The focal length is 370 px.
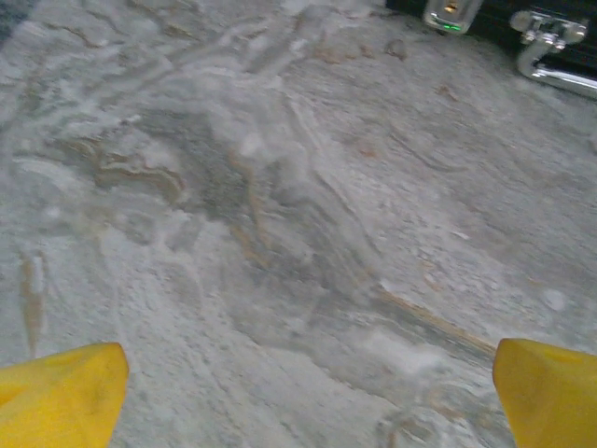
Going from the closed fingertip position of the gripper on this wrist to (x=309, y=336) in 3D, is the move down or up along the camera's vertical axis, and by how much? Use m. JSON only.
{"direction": "down", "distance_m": 0.019}

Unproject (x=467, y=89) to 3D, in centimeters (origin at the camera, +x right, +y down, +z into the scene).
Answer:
(9.9, -8.1, 21.8)

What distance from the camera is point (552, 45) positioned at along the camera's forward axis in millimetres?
187

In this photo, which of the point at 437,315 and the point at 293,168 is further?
the point at 293,168

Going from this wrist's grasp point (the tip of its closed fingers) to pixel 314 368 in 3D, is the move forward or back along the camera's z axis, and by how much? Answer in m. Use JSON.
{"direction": "forward", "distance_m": 0.080}

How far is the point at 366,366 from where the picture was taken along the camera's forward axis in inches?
6.80

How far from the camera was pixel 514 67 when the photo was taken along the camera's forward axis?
0.728 ft

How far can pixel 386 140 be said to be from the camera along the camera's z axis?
8.22 inches

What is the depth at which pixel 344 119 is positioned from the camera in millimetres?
214

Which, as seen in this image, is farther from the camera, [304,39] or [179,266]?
[304,39]

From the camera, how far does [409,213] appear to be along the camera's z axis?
0.641ft

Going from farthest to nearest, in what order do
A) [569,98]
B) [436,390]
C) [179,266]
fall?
[569,98]
[179,266]
[436,390]

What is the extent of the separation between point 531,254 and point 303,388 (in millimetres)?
133

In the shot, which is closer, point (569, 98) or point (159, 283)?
point (159, 283)

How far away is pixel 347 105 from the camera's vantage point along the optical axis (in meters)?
0.22

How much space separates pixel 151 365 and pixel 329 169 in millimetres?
135

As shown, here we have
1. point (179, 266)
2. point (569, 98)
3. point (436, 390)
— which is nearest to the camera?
point (436, 390)

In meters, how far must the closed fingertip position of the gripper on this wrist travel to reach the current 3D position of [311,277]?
0.09

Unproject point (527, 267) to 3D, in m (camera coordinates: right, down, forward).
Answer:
(0.114, 0.022, 0.185)

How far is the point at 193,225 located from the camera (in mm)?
196

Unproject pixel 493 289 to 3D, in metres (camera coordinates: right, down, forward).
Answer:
(0.095, 0.033, 0.182)

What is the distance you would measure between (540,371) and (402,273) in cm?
11.0

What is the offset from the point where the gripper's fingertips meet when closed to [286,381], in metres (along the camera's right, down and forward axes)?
(-0.009, 0.039, 0.079)

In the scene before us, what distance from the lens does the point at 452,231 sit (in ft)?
0.63

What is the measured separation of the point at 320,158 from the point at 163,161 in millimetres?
89

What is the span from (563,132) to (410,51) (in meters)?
0.10
